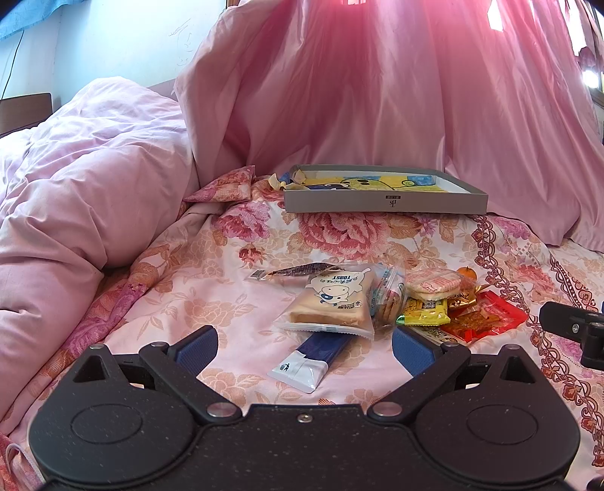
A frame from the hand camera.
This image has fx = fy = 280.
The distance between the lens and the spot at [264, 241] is 44 centimetres.
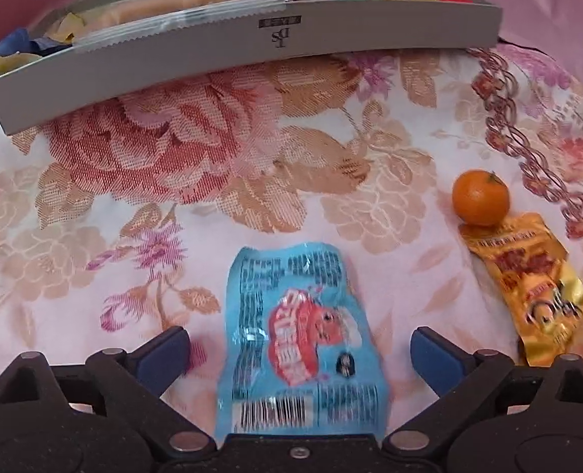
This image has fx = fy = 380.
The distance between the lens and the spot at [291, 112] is 22 centimetres.
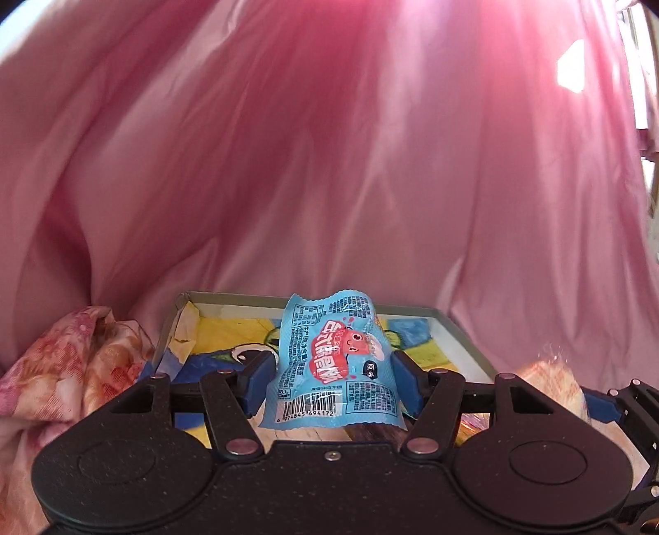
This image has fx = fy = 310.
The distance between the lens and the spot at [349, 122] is 33 centimetres.
